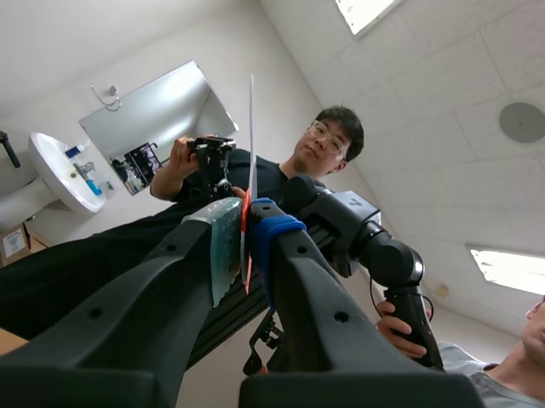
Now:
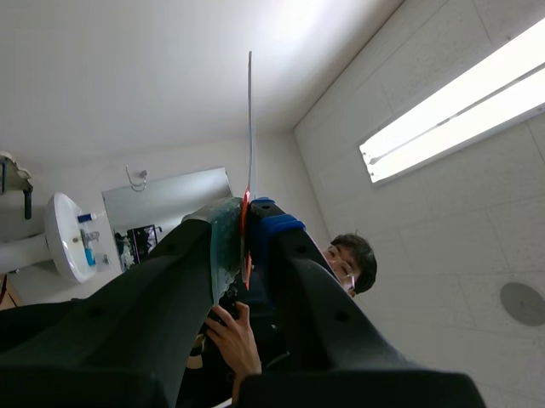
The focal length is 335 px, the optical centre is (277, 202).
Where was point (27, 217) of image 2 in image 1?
[17, 165]
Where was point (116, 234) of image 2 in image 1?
[113, 161]
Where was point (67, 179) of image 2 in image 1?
[38, 117]
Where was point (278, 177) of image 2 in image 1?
[253, 56]
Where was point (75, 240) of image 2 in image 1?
[73, 175]
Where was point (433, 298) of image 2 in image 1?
[434, 141]
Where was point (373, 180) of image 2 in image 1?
[354, 31]
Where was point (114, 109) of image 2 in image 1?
[47, 21]
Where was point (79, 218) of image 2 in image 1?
[67, 153]
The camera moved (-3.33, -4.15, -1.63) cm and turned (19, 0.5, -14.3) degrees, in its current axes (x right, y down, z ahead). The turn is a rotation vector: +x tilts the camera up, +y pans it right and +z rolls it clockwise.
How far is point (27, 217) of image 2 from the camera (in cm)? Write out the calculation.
Match in image 1: (17, 165)
Lens distortion: too large to triangulate
Depth by eye ≈ 197.5 cm
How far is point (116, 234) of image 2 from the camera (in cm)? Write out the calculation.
Match in image 1: (113, 161)
Lens distortion: small
Corrected for the turn = (113, 161) rotated by (-19, -0.5, 14.3) degrees = (112, 232)
Parallax in x = 112 − 116 = -4 px, too small to triangulate
Depth by eye ≈ 224.7 cm
